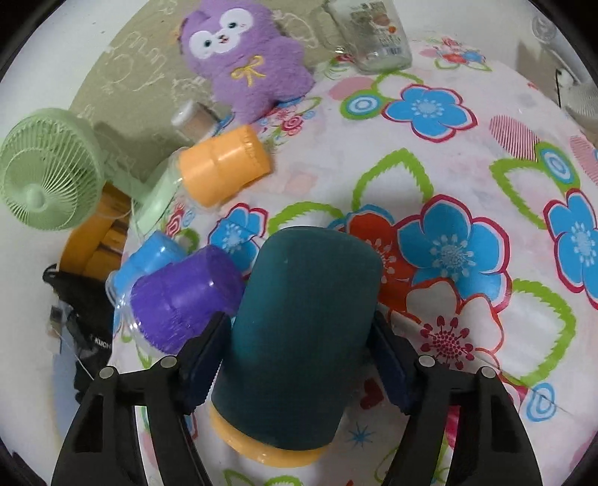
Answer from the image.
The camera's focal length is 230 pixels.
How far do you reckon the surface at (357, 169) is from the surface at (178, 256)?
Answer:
approximately 17.2 cm
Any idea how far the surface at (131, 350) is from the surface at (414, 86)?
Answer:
approximately 47.9 cm
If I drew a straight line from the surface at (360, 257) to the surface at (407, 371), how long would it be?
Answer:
approximately 5.1 cm
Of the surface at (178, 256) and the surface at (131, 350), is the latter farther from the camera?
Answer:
yes
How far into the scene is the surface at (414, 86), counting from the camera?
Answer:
approximately 16.7 cm
